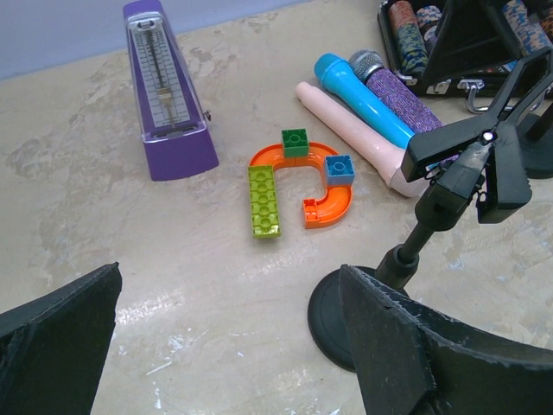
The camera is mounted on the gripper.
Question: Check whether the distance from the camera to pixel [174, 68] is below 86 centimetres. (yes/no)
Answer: Yes.

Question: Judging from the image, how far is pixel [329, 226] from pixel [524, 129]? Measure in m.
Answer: 0.307 metres.

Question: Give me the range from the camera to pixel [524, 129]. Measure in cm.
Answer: 52.4 centimetres.

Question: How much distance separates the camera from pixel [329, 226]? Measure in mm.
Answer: 454 millimetres.

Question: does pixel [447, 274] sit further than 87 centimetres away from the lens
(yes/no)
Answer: No.

